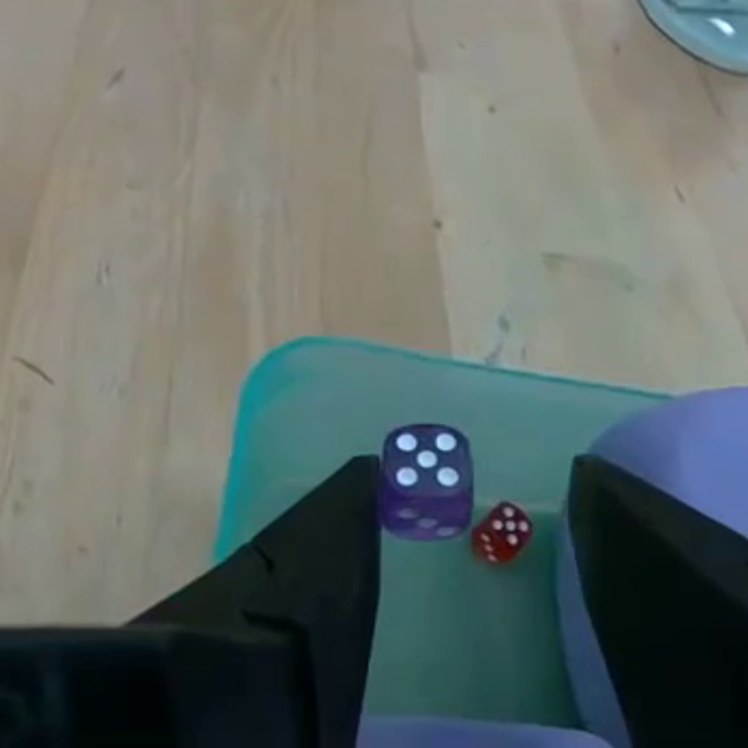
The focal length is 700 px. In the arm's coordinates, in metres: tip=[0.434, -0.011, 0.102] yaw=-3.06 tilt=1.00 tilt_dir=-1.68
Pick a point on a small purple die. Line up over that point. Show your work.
Small purple die: pixel (425, 481)
Going straight down, the gripper lands at: (472, 479)
Error right in the image ≈ -0.009 m
Error up in the image ≈ -0.004 m
Image right, in the arm's axes = (cos(yaw), sin(yaw)) = (cos(-3.06), sin(-3.06)) = (-0.997, -0.082)
Image up, in the arm's axes = (-sin(yaw), cos(yaw)) = (0.082, -0.997)
Move = error right × image right + error up × image up = -0.009 × (-0.997, -0.082) + (-0.004) × (0.082, -0.997) = (0.009, 0.005) m
Goal = tip + move = (0.434, -0.011) + (0.009, 0.005) = (0.443, -0.006) m
Distance to move = √(0.009² + 0.005²) = 0.010 m
Lined up already (within 0.02 m)? 0.010 < 0.02, so yes
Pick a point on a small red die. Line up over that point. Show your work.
Small red die: pixel (500, 532)
Going straight down, the gripper lands at: (472, 479)
Error right in the image ≈ 0.040 m
Error up in the image ≈ 0.026 m (measured in the arm's xy plane; from this camera angle, the point appears below the landing spot)
Image right, in the arm's axes = (cos(yaw), sin(yaw)) = (cos(-3.06), sin(-3.06)) = (-0.997, -0.082)
Image up, in the arm's axes = (-sin(yaw), cos(yaw)) = (0.082, -0.997)
Move = error right × image right + error up × image up = 0.040 × (-0.997, -0.082) + 0.026 × (0.082, -0.997) = (-0.038, -0.029) m
Goal = tip + move = (0.434, -0.011) + (-0.038, -0.029) = (0.396, -0.040) m
Distance to move = √((-0.038)² + (-0.029)²) = 0.048 m
Lined up already (within 0.02 m)? 0.048 ≥ 0.02, so no
